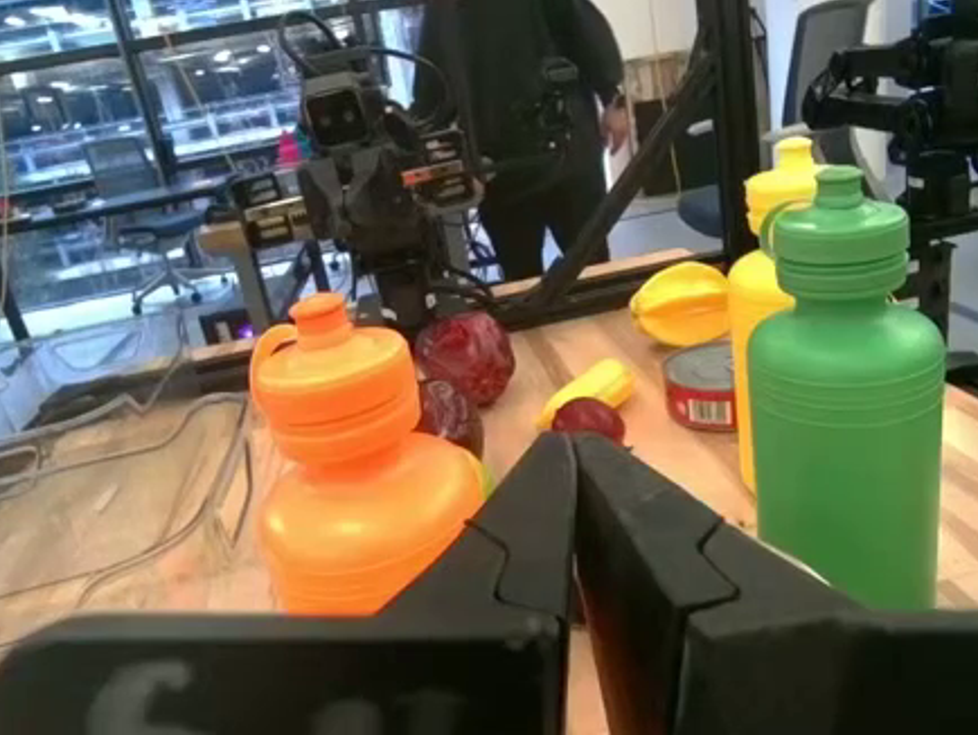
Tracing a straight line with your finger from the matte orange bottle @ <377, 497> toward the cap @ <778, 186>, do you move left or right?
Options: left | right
right
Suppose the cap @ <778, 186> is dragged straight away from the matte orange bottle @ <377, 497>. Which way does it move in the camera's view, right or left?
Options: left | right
right
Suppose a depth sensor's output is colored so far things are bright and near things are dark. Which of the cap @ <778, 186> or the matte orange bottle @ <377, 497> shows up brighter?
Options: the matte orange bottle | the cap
the cap
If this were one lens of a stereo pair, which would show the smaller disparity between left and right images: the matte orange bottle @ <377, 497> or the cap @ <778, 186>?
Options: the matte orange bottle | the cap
the cap
